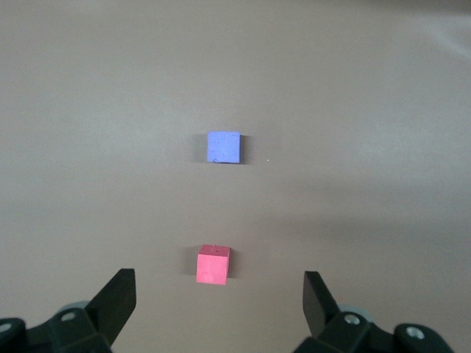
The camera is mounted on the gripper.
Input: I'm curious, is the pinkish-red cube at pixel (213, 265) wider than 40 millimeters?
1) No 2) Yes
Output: 2)
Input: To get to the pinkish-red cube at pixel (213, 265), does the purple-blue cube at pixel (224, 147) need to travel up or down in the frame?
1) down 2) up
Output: 1)
